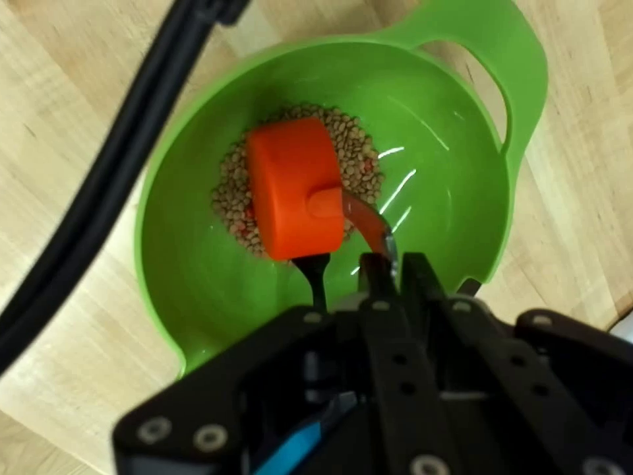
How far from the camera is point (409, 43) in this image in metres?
0.200

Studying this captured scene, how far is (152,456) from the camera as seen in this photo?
78 mm

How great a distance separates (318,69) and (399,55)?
0.045 meters

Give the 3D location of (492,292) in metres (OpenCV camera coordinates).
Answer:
(0.144, 0.045, 0.397)

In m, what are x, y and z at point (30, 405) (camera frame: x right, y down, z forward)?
(-0.190, 0.112, 0.320)

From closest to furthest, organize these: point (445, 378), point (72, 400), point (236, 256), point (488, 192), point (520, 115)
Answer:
point (445, 378), point (520, 115), point (488, 192), point (236, 256), point (72, 400)

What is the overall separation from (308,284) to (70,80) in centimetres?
17.7

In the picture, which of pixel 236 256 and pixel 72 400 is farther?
pixel 72 400

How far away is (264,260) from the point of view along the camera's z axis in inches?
12.19

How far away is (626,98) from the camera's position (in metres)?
0.353

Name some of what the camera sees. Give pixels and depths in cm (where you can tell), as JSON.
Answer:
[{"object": "green bowl", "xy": [448, 185], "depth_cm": 28.2}, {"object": "black utensil", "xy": [313, 271], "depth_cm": 29.8}, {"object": "red cup", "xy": [296, 198]}]

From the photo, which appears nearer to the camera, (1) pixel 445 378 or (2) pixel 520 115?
(1) pixel 445 378

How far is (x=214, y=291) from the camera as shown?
0.280m

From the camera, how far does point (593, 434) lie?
76 millimetres

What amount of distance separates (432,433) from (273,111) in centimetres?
22.5

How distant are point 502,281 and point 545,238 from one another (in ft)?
0.157

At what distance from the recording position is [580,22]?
317 mm

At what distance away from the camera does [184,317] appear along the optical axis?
0.802ft
